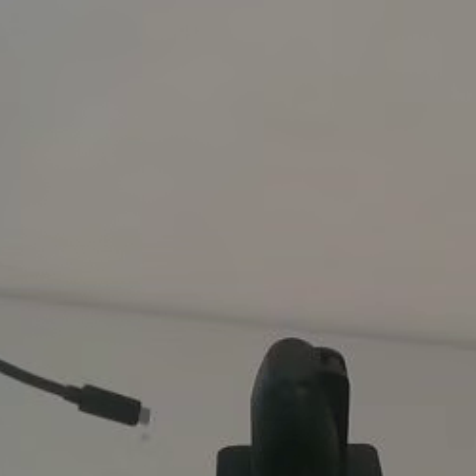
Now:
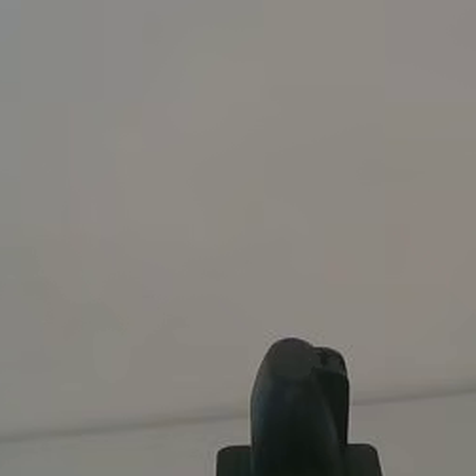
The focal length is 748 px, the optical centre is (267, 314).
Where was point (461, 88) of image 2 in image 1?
[349, 58]
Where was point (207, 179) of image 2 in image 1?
[111, 71]
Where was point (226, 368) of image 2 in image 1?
[82, 253]
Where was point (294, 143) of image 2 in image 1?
[197, 62]
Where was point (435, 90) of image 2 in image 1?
[327, 52]
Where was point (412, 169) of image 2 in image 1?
[291, 116]
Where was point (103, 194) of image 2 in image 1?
[10, 56]
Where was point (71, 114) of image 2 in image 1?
out of view
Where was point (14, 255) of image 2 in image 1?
out of view
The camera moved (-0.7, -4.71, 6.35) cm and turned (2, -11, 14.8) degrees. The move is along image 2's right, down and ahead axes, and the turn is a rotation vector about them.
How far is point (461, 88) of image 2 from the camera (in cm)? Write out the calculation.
Match in image 1: (349, 58)
Lens distortion: small
Without the rotation = (349, 58) rotated by (-2, 11, -14.8) degrees = (428, 48)
Disparity in y = 48 - 88 = -40 px
Pixels from centre = 48 - 314 = -266 px
Depth = (focal length · move down - pixels from centre · move ahead) / disparity = (748 · (-4.71) - (-266) · 6.35) / (-40) = (-3523.08 - (-1689.1)) / (-40) = -1833.98 / (-40) = 45.8 cm
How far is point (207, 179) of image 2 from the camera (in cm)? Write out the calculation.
Match in image 1: (111, 71)
Lens distortion: small
Without the rotation = (111, 71) rotated by (-2, 11, -14.8) degrees = (205, 134)
Disparity in y = 134 - 179 = -45 px
Pixels from centre = 134 - 314 = -180 px
Depth = (focal length · move down - pixels from centre · move ahead) / disparity = (748 · (-4.71) - (-180) · 6.35) / (-45) = (-3523.08 - (-1143)) / (-45) = -2380.08 / (-45) = 52.9 cm
